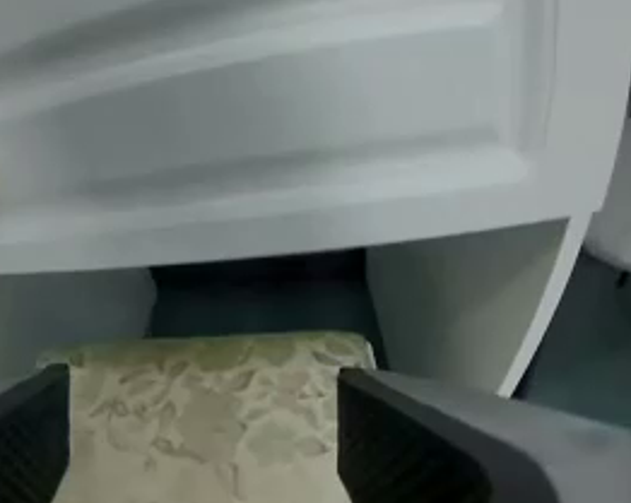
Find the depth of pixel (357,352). 33.5 centimetres.
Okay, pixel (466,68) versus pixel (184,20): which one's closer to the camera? Pixel (184,20).
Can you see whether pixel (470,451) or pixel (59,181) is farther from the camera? Pixel (59,181).
